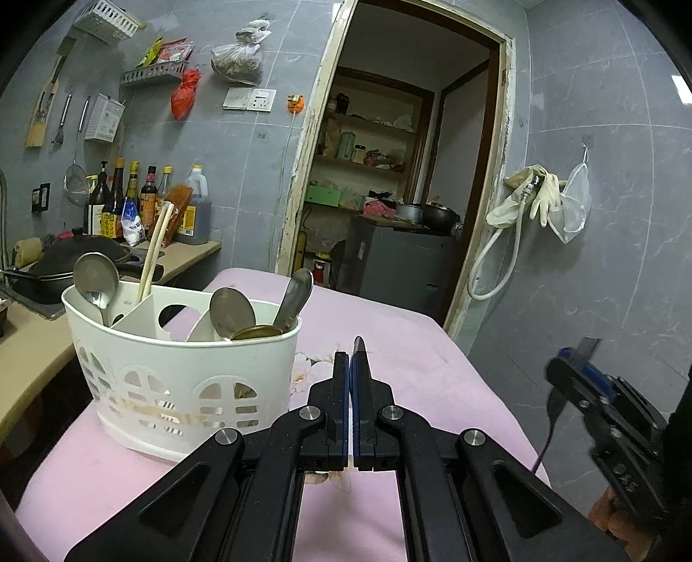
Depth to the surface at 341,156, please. 6.5 ft.
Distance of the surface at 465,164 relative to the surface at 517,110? 2.0 ft.
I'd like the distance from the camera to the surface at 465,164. 4.5 ft.
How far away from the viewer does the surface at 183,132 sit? 2.3 ft.
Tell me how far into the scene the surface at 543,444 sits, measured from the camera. 1.7 ft.
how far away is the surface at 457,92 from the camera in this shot 4.8 ft.
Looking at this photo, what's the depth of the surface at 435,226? 4.6 ft.
